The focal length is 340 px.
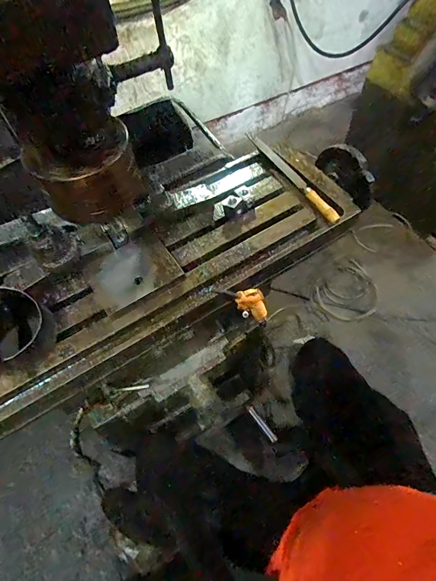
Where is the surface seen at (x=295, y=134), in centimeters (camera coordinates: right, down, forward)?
(51.0, -102.1, 220.7)

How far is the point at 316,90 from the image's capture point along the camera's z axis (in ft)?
7.048

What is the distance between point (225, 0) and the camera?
4.703 ft

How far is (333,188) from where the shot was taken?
622 mm

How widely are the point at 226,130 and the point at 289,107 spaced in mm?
463

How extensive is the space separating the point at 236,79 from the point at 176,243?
62.20 inches

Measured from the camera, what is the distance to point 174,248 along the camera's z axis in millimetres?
557

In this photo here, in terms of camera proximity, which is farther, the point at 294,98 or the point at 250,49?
the point at 294,98

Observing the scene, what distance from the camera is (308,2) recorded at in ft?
5.422

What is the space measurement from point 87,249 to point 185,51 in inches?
56.01

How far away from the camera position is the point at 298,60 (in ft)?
6.110

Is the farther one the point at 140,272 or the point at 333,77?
the point at 333,77

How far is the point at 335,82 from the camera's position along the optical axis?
2.196m

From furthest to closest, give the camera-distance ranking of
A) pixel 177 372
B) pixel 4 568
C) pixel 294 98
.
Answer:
pixel 294 98
pixel 4 568
pixel 177 372

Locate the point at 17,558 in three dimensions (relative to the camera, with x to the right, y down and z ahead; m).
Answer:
(-0.616, 0.823, 1.035)

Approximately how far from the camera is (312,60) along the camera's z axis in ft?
6.306

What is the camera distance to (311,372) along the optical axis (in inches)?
27.84

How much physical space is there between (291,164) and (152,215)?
11.60 inches

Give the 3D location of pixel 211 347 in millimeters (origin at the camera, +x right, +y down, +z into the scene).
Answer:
(-12, 110, 655)

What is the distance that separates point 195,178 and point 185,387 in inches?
15.29

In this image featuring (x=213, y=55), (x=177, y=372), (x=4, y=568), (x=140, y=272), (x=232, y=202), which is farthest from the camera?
(x=213, y=55)

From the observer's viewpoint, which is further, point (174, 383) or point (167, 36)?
point (167, 36)

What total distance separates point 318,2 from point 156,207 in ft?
5.956
